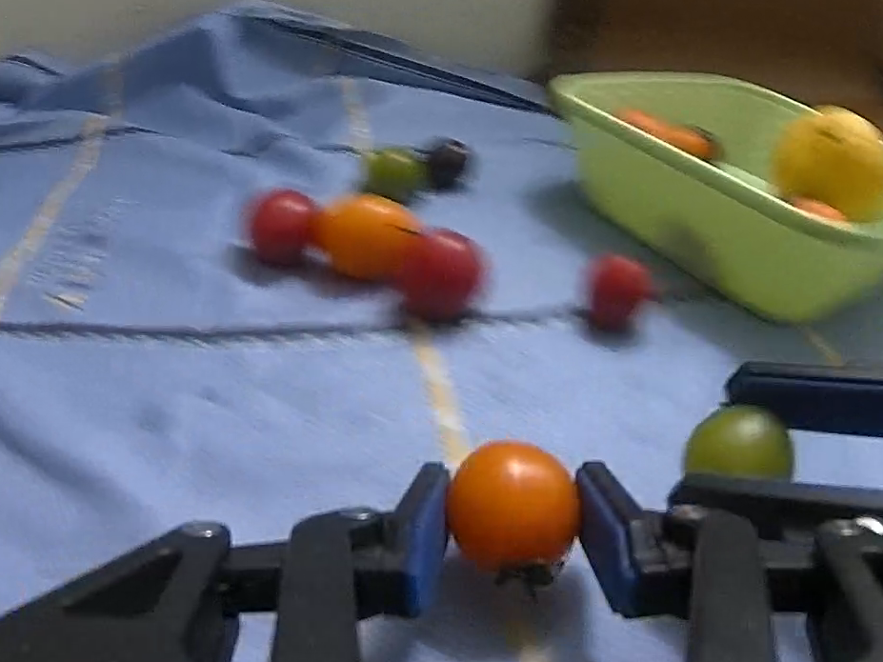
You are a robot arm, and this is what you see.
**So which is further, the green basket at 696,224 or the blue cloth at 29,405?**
green basket

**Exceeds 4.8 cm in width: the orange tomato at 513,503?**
no

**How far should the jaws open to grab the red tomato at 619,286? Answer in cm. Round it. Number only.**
2

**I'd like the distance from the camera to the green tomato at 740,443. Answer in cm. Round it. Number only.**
15

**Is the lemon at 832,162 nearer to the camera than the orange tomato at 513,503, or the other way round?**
orange tomato

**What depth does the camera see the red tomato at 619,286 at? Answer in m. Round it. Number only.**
0.24

